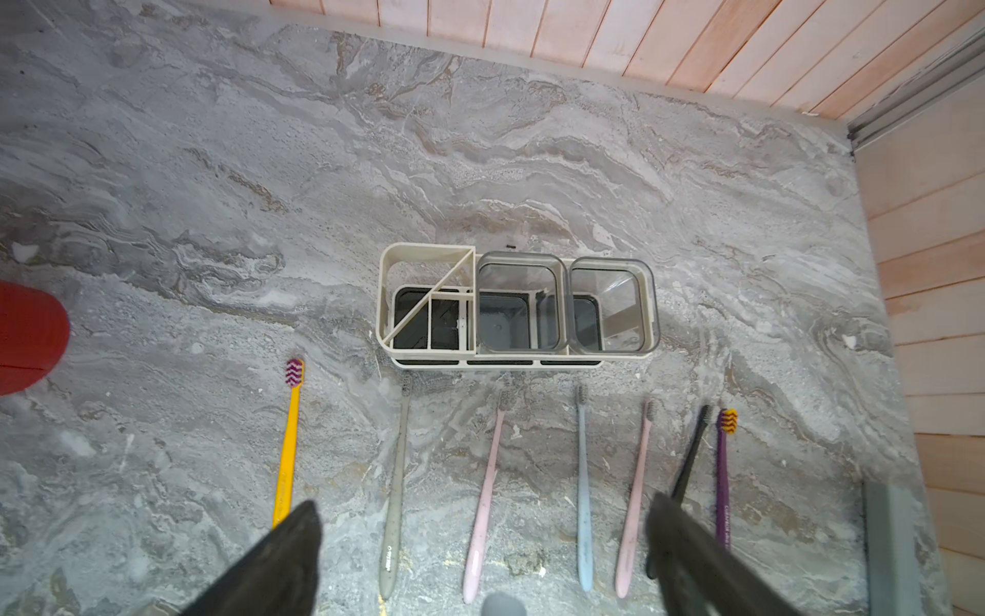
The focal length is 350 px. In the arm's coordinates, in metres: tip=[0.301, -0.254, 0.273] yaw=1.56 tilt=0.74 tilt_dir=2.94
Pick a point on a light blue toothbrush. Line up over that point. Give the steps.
Light blue toothbrush: at (586, 565)
Going straight down, the gripper lands at: (439, 438)
Gap right in the image ≈ 0.144 m
Gap up in the image ≈ -0.111 m
Image right, in the arm's axes = (cos(yaw), sin(yaw)) = (cos(1.56), sin(1.56)) = (0.011, 1.000)
Image up, in the arm's axes = (-sin(yaw), cos(yaw)) = (-1.000, 0.011)
Move = gap right × image right + gap up × image up = 0.144 × (0.011, 1.000) + (-0.111) × (-1.000, 0.011) = (0.113, 0.143) m
New position = tip + move = (0.301, -0.254) + (0.113, 0.143) = (0.414, -0.111) m
Distance to move = √(0.113² + 0.143²) = 0.182 m
Already lined up (within 0.02 m)? 0.182 ≥ 0.02, so no
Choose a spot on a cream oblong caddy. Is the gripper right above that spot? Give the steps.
Cream oblong caddy: at (562, 311)
Going straight down, the gripper lands at: (439, 438)
Gap right in the image ≈ 0.091 m
Gap up in the image ≈ 0.097 m
Image right, in the arm's axes = (cos(yaw), sin(yaw)) = (cos(1.56), sin(1.56)) = (0.011, 1.000)
Image up, in the arm's axes = (-sin(yaw), cos(yaw)) = (-1.000, 0.011)
Move = gap right × image right + gap up × image up = 0.091 × (0.011, 1.000) + 0.097 × (-1.000, 0.011) = (-0.096, 0.092) m
New position = tip + move = (0.301, -0.254) + (-0.096, 0.092) = (0.205, -0.162) m
Distance to move = √((-0.096)² + 0.092²) = 0.133 m
Lined up (within 0.02 m)? 0.133 ≥ 0.02, so no
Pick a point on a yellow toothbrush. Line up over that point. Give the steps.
Yellow toothbrush: at (295, 366)
Going straight down, the gripper lands at: (439, 438)
Gap right in the image ≈ -0.138 m
Gap up in the image ≈ 0.064 m
Image right, in the arm's axes = (cos(yaw), sin(yaw)) = (cos(1.56), sin(1.56)) = (0.011, 1.000)
Image up, in the arm's axes = (-sin(yaw), cos(yaw)) = (-1.000, 0.011)
Move = gap right × image right + gap up × image up = -0.138 × (0.011, 1.000) + 0.064 × (-1.000, 0.011) = (-0.066, -0.137) m
New position = tip + move = (0.301, -0.254) + (-0.066, -0.137) = (0.235, -0.391) m
Distance to move = √((-0.066)² + (-0.137)²) = 0.152 m
Already lined up (within 0.02 m)? 0.152 ≥ 0.02, so no
